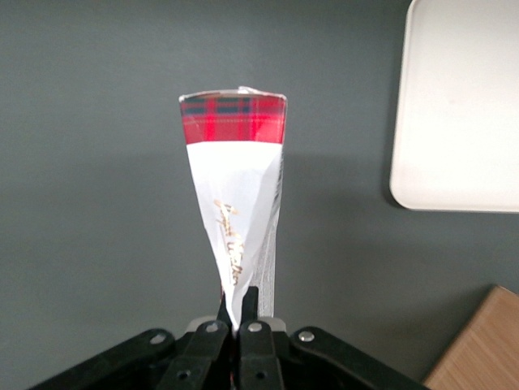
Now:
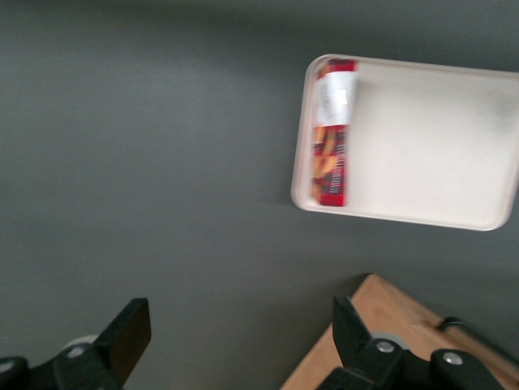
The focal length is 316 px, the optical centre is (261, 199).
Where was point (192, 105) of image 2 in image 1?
[244, 73]
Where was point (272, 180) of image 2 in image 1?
[361, 169]
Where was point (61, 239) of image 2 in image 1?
[79, 272]
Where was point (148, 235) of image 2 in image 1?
[196, 257]
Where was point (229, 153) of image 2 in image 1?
[300, 136]
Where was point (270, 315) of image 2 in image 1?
[364, 346]
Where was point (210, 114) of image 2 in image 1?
[270, 84]
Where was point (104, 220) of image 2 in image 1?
[134, 243]
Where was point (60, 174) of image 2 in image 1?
[69, 186]
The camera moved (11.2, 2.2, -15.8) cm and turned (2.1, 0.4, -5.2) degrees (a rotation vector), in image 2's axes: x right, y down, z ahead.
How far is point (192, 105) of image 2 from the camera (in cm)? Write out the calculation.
Match in image 1: (244, 73)
Lens distortion: small
Corrected for the turn = (244, 73) rotated by (-2.1, -0.4, 5.2) degrees = (253, 85)
Shift in x = 253 - 192 = 61 px
Pixels from centre = 253 - 261 = -8 px
Depth = (focal length * move right - pixels from centre * move ahead) / shift = (316 * 11.2 - (-8) * (-15.8)) / 61 = (3539.2 - 126.4) / 61 = 3412.8 / 61 = 55.9 cm
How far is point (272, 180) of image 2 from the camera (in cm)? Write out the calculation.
Match in image 1: (361, 169)
Lens distortion: small
Corrected for the turn = (361, 169) rotated by (-2.1, -0.4, 5.2) degrees = (360, 190)
Shift in x = 360 - 272 = 88 px
Pixels from centre = 360 - 261 = 99 px
Depth = (focal length * move right - pixels from centre * move ahead) / shift = (316 * 11.2 - 99 * (-15.8)) / 88 = (3539.2 - (-1564.2)) / 88 = 5103.4 / 88 = 58.0 cm
